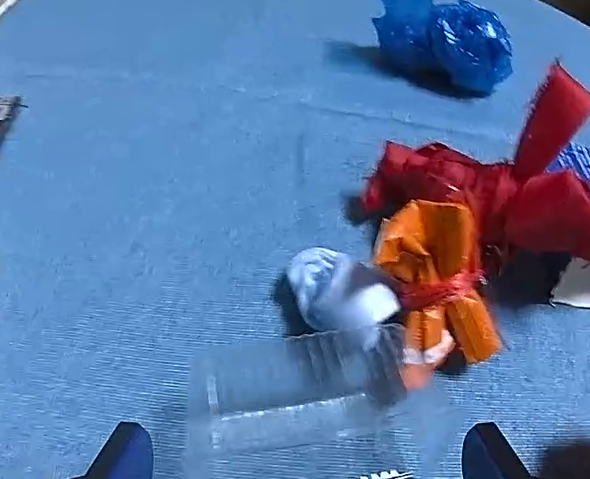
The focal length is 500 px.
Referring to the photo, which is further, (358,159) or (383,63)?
(383,63)

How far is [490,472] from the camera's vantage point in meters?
0.092

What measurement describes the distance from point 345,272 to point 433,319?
0.122 feet

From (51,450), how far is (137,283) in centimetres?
8.4

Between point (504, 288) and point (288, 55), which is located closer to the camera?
point (504, 288)

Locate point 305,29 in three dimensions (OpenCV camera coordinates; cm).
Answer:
(0.8, -17.8, 39.6)

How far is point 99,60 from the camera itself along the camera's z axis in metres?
0.348

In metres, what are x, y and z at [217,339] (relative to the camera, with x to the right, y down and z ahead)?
(-0.032, 0.041, 0.201)

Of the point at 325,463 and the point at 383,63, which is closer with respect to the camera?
the point at 325,463

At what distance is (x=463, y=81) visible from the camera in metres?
0.336

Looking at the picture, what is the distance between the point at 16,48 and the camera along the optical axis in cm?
36.7

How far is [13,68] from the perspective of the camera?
0.343 meters

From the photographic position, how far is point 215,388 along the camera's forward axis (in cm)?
18.6

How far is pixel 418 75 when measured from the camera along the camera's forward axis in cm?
36.0

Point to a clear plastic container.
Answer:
[297, 432]

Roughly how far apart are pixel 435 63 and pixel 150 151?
20.7 centimetres

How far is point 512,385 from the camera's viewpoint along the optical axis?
19.5 centimetres

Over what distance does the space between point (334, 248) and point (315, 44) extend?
0.703ft
